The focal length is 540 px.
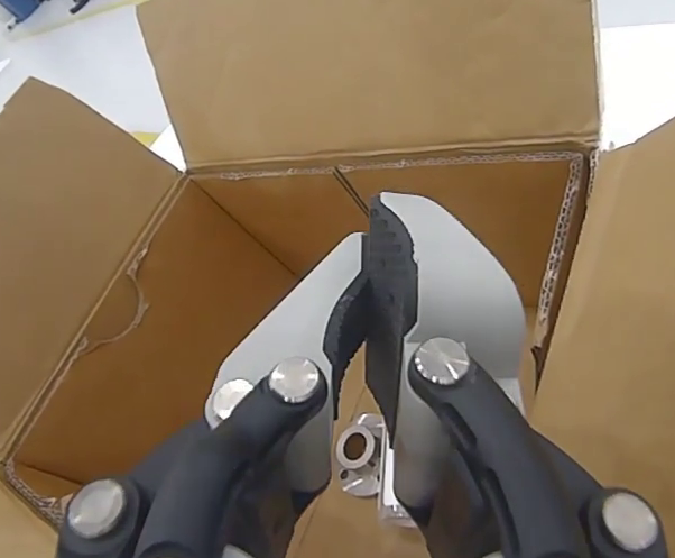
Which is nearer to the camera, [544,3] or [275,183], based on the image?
[544,3]

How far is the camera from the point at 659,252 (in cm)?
15.3

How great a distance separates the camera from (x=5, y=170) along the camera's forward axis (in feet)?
1.12

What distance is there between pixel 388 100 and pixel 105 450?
11.69 inches

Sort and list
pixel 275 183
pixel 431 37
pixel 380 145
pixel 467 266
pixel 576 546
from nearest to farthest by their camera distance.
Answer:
pixel 576 546 < pixel 467 266 < pixel 431 37 < pixel 380 145 < pixel 275 183

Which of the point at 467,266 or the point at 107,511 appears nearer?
the point at 107,511

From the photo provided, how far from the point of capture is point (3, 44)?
16.652ft

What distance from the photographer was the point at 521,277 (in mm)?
331

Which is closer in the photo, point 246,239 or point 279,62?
point 279,62

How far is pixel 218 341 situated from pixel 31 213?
6.46 inches

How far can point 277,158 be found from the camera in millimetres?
346

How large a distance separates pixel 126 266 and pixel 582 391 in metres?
0.32

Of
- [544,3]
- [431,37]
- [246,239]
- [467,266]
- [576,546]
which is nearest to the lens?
[576,546]

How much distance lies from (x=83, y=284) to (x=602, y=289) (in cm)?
32.1

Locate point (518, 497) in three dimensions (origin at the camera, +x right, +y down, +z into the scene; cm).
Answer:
(2.3, 2.8, 6.9)

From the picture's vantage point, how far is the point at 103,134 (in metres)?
0.38

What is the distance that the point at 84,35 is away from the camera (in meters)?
4.08

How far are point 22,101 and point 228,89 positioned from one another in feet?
0.44

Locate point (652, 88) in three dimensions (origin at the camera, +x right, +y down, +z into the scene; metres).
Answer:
(0.254, -0.154, 0.407)

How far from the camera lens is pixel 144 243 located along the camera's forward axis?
0.39 metres

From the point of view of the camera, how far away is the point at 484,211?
287 millimetres

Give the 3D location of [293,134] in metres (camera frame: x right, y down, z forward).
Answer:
(-0.029, -0.087, 0.327)

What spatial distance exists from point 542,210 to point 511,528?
221 millimetres
